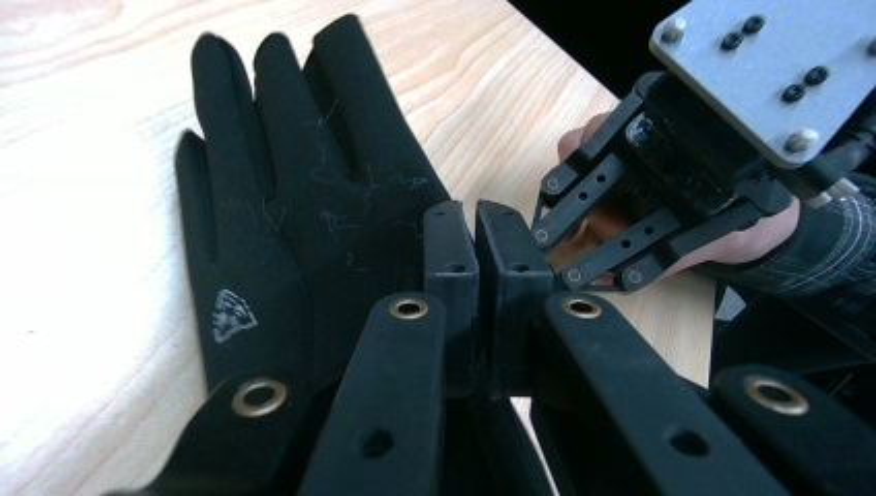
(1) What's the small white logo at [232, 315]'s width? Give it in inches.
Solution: Around 0.4 in
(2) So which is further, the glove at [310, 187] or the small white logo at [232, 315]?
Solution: The glove
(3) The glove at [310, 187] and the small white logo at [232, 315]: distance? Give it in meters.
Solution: Around 0.058 m
